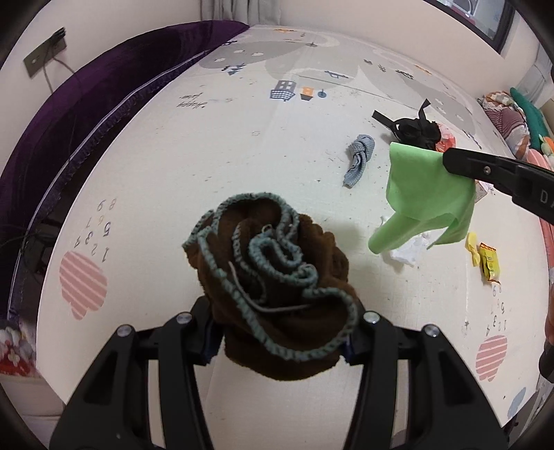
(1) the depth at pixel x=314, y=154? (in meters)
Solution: Close to 0.340 m.
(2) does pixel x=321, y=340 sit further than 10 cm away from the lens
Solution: Nope.
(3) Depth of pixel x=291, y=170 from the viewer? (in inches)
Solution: Pixel x=291, y=170 sits about 12.7 in away.
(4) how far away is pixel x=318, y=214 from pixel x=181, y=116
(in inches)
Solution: 13.9 in or so.
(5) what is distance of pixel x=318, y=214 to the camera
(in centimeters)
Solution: Close to 29.3 cm.
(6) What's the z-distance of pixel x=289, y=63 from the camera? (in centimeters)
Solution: 50.9 cm from the camera.
